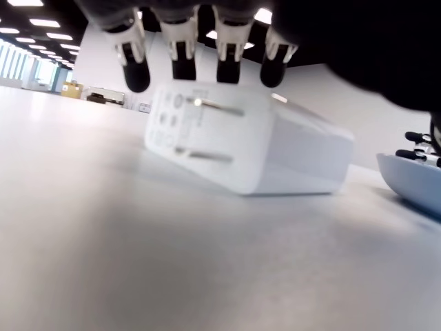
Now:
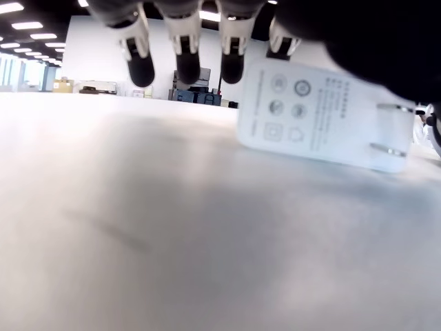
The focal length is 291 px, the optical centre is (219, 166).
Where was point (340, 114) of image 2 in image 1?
[202, 124]
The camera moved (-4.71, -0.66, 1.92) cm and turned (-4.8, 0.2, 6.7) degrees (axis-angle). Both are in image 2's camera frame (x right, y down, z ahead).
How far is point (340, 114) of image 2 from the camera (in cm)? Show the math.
In image 1: (202, 124)
Lens distortion: too large to triangulate
Depth ≈ 8.3 cm
